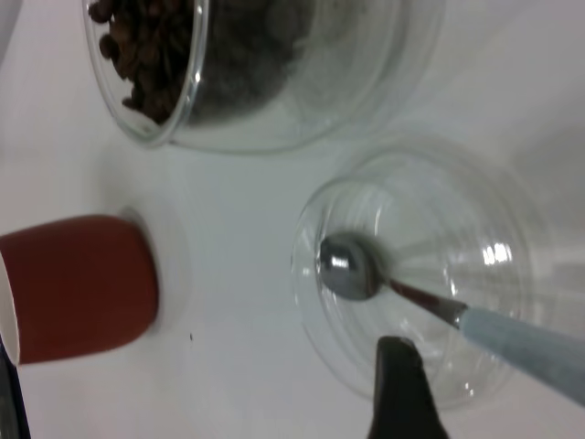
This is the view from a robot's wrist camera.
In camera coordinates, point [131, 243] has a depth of 36 cm.
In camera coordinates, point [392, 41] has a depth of 18 cm.
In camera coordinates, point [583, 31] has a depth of 14 cm.
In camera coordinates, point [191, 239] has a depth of 32 cm.
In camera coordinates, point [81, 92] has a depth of 44 cm.
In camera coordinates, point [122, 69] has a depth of 17 cm.
